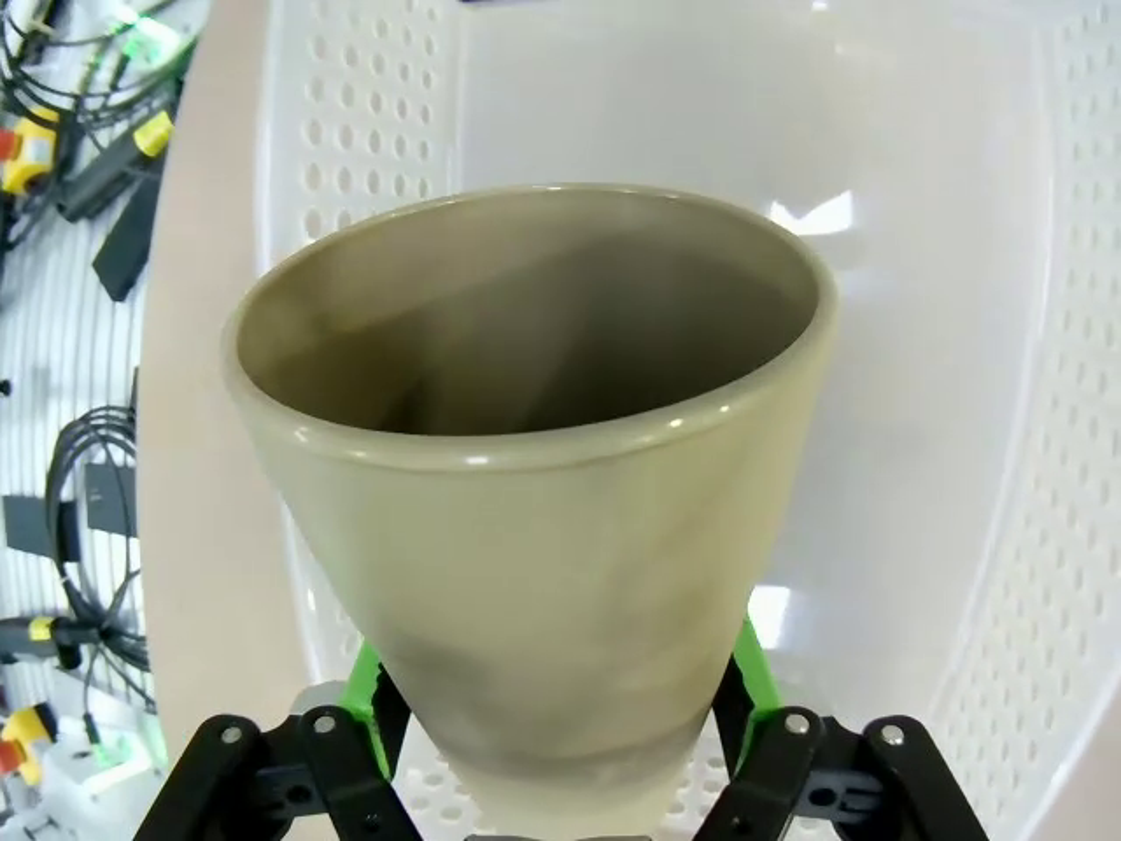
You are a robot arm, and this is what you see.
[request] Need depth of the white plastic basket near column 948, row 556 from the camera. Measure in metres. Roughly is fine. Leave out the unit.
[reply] 0.20
